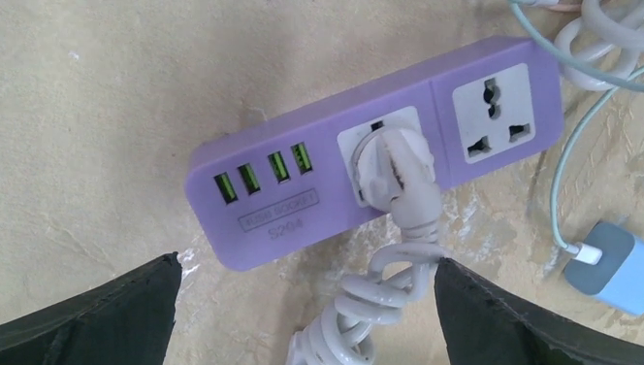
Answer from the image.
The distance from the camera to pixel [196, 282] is 0.20 m.
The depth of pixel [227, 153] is 0.16 m.
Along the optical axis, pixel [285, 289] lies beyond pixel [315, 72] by 0.03 m.
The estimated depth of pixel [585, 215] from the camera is 0.24 m.
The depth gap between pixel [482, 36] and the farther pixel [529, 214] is 0.04 m.
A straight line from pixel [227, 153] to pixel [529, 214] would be 0.17 m long.
